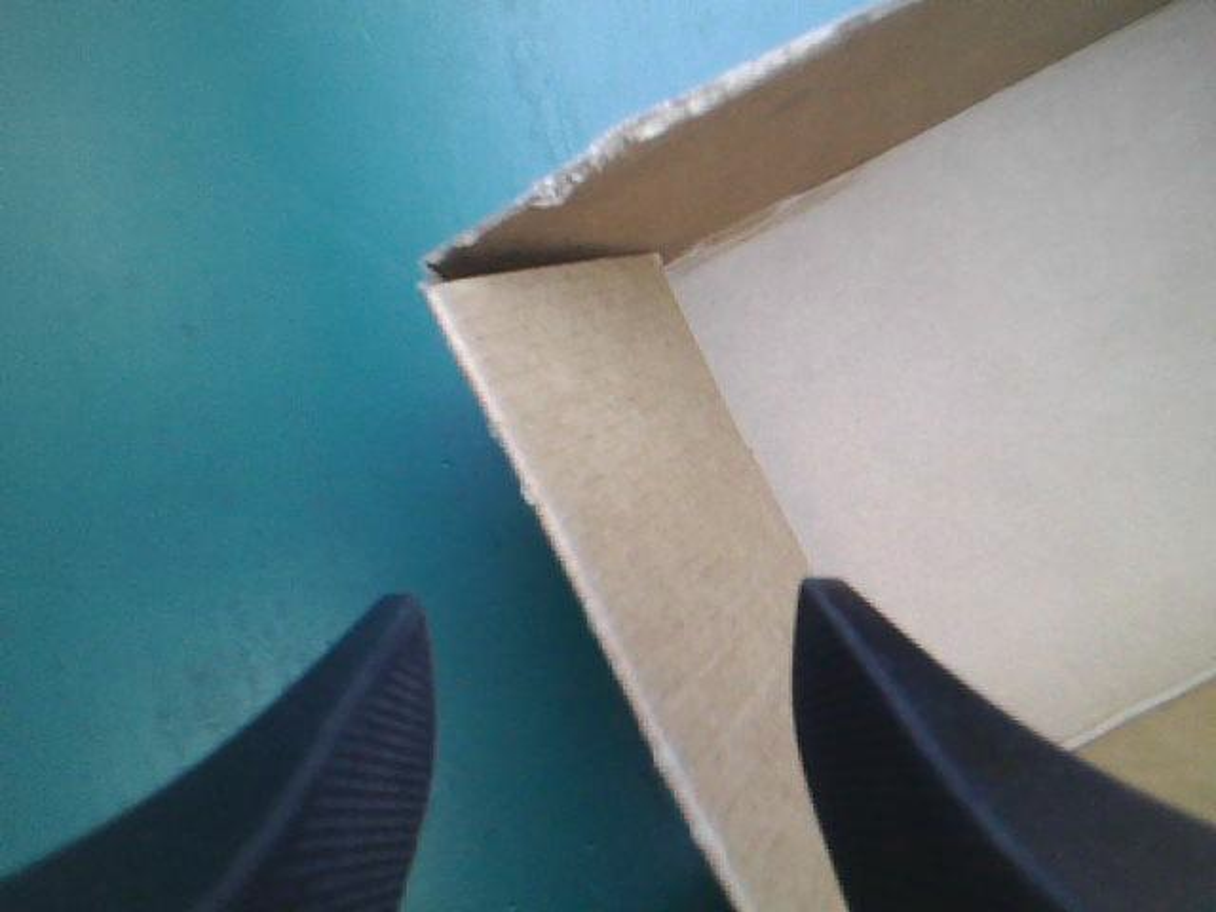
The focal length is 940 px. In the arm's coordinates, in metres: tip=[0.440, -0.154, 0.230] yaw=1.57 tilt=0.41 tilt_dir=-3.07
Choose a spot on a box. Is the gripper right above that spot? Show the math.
Box: pixel (863, 314)
Spot straight below the gripper: (624, 539)
Error right in the image ≈ 0.072 m
Error up in the image ≈ 0.065 m
Image right, in the arm's axes = (cos(yaw), sin(yaw)) = (cos(1.57), sin(1.57)) = (0.001, 1.000)
Image up, in the arm's axes = (-sin(yaw), cos(yaw)) = (-1.000, 0.001)
Move = error right × image right + error up × image up = 0.072 × (0.001, 1.000) + 0.065 × (-1.000, 0.001) = (-0.065, 0.072) m
Goal = tip + move = (0.440, -0.154) + (-0.065, 0.072) = (0.375, -0.082) m
Length of the move = √((-0.065)² + 0.072²) = 0.097 m
Lined up (within 0.02 m)? 0.097 ≥ 0.02, so no
